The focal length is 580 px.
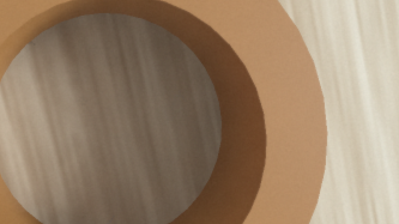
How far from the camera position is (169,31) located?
0.192 m

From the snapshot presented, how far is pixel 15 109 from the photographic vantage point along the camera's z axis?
0.185 m

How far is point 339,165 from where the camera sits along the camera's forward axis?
20.9 cm

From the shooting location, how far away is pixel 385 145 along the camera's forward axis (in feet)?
0.696

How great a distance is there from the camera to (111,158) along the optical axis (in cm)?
19.2

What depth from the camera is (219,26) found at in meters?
0.148
